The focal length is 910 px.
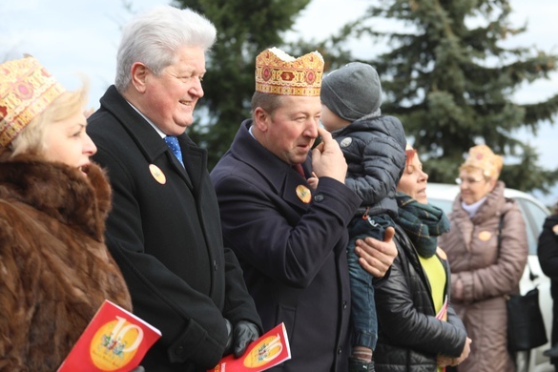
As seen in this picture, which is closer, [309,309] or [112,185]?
[112,185]

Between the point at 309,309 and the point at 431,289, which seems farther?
the point at 431,289

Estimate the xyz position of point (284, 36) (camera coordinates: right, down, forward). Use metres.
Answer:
(0.12, -3.23, 19.78)

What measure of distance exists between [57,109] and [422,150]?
17.3 m

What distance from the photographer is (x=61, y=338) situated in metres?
2.31

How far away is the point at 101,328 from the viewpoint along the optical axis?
228 centimetres

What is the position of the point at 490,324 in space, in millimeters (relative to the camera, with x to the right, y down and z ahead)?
(1536, 1007, 6637)

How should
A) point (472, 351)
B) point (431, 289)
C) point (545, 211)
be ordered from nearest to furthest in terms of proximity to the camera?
point (431, 289)
point (472, 351)
point (545, 211)

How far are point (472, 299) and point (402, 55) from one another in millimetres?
13997

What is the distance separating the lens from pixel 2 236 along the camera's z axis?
2.22 meters

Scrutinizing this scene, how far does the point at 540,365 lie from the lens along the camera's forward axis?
327 inches

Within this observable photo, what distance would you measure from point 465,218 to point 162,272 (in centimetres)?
425

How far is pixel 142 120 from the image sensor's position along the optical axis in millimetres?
3059

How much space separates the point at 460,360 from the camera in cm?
437

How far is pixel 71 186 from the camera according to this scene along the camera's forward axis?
2418 mm

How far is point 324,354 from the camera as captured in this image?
3.58m

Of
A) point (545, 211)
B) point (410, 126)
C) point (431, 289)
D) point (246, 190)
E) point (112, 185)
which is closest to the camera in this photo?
point (112, 185)

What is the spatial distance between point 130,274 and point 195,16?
0.97 m

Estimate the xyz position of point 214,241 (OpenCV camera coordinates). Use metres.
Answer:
(-0.22, 0.19, 3.10)

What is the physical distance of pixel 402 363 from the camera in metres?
4.10

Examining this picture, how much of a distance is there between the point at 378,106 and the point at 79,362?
7.72 ft

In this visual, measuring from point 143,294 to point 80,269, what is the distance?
38cm

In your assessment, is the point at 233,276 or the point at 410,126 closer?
the point at 233,276
